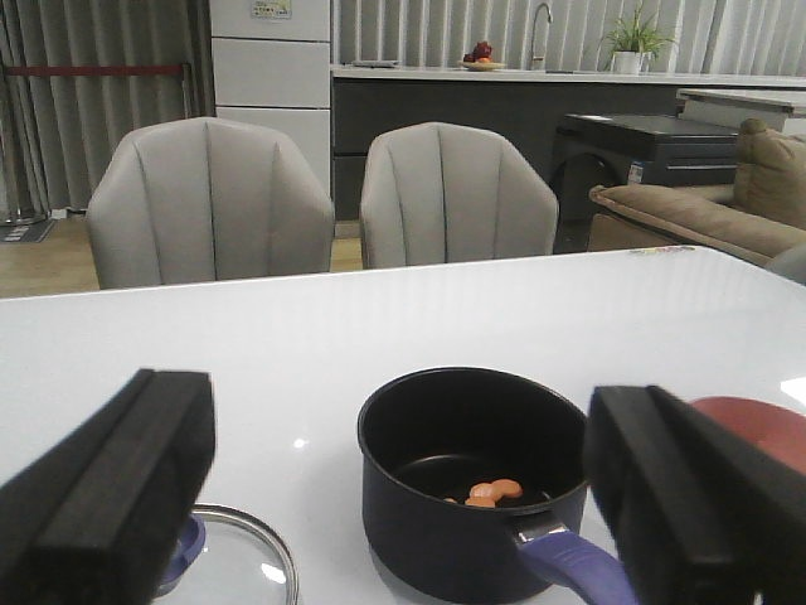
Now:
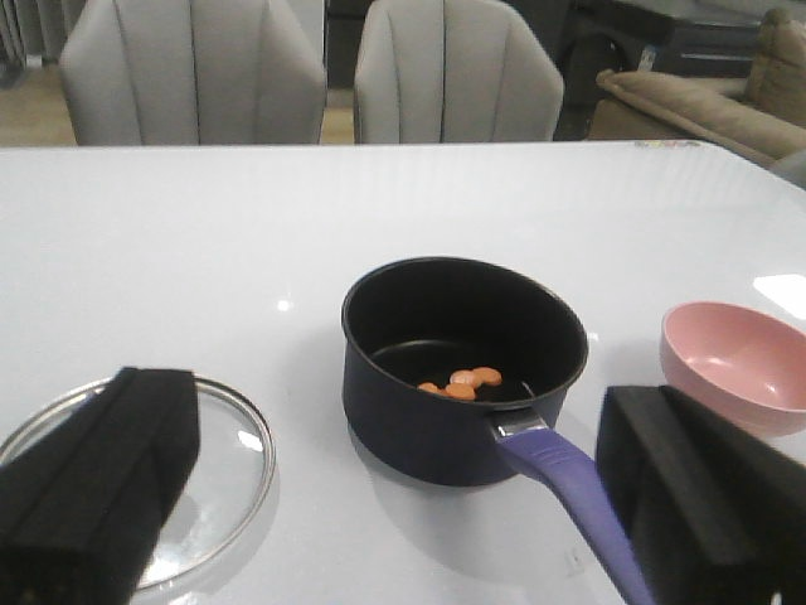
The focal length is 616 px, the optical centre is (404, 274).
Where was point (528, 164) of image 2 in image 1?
[530, 277]
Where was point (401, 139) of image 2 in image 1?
[407, 262]
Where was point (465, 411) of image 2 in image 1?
[484, 519]
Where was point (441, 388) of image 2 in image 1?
[461, 502]
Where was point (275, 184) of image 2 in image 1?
[289, 311]
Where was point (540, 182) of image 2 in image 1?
[543, 292]
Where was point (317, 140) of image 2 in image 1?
[328, 268]
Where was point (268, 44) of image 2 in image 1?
[279, 185]
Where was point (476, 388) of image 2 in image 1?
[496, 501]
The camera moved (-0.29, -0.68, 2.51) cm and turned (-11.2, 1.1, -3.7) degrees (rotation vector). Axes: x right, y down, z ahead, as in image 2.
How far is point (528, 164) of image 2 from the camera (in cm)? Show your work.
In image 1: (530, 277)
Lens distortion: small
Without the rotation = (530, 277) rotated by (11.2, -1.1, 3.7) degrees = (523, 163)
Shift in x = 523 - 528 = -5 px, too small to triangulate
Depth by eye ~ 93.1 cm
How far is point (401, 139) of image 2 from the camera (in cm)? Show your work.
In image 1: (407, 262)
Lens distortion: small
Without the rotation = (407, 262) rotated by (11.2, -1.1, 3.7) degrees = (400, 139)
Shift in x = 400 - 401 = -1 px, too small to triangulate
Depth by eye ~ 138.5 cm
